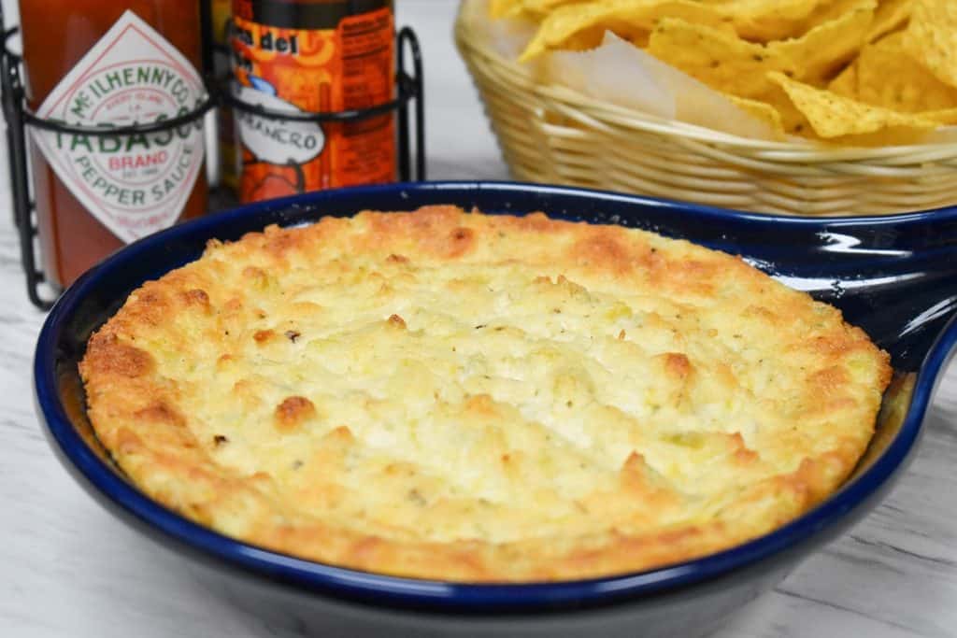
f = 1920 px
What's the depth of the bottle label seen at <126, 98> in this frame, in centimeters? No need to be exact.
55 cm

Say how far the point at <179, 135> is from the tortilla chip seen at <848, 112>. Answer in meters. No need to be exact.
0.19 m

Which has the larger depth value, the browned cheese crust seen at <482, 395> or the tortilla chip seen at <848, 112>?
the tortilla chip

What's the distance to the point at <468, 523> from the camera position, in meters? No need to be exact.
0.39 m

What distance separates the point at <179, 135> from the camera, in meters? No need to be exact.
0.57 m

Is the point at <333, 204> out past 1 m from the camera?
no

